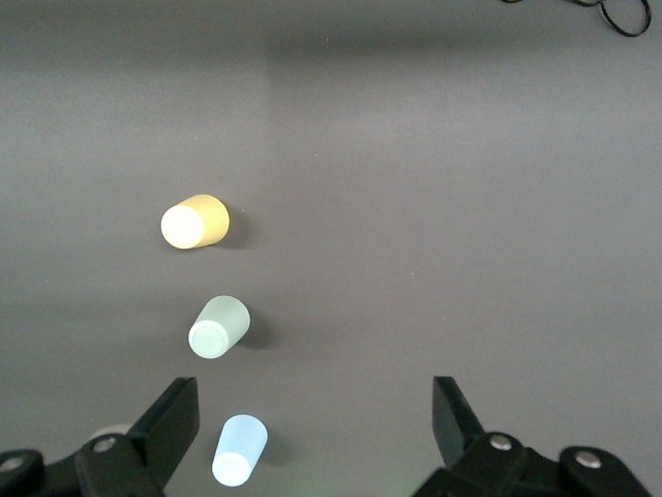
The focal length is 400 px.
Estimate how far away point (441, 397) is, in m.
0.14
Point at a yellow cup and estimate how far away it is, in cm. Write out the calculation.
Position in the image: (197, 223)
Edges: (187, 199), (202, 245)
Size in the image = √((202 − 187)² + (245 − 199)²) = 48 px
Real size ≈ 6.6 cm
Depth = focal length × real size / size in the image = 400 × 6.6 / 48 = 55.0 cm
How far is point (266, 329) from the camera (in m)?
0.63
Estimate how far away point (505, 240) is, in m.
0.60
